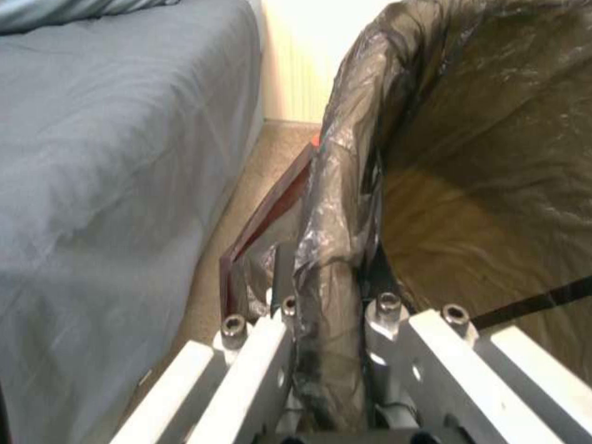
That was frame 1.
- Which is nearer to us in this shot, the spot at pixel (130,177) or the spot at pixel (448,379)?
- the spot at pixel (448,379)
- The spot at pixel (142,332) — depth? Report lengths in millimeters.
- 338 mm
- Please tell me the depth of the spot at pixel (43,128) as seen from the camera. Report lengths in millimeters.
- 348 mm
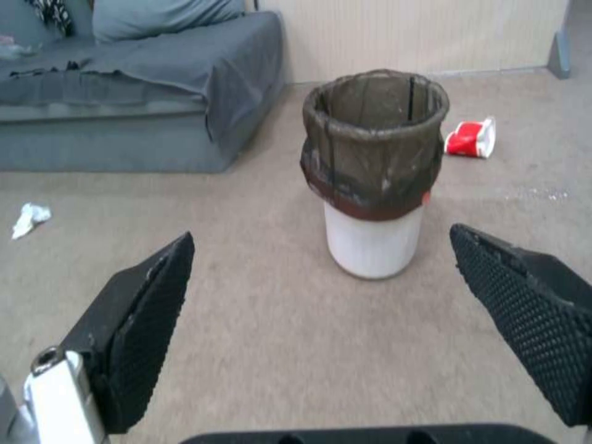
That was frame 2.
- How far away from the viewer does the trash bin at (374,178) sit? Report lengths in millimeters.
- 516 mm
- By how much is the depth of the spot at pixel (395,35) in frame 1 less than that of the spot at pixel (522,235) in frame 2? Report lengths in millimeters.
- 504 mm
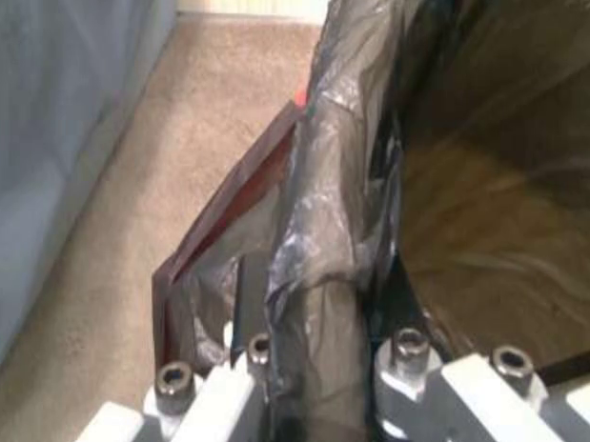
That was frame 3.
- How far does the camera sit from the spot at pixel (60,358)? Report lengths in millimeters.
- 486 mm
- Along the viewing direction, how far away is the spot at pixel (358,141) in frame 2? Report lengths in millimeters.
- 496 mm
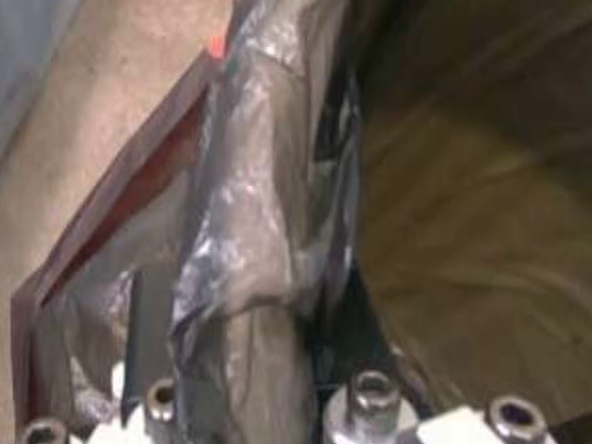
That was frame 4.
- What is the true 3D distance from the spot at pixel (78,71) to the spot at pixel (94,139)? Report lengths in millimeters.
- 104 mm
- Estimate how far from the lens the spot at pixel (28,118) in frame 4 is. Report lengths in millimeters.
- 695 mm
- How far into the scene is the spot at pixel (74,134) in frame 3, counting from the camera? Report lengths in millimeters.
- 464 mm
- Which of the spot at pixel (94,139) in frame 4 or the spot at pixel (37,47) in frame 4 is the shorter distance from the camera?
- the spot at pixel (37,47) in frame 4
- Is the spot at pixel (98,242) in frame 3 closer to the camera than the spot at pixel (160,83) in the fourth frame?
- yes
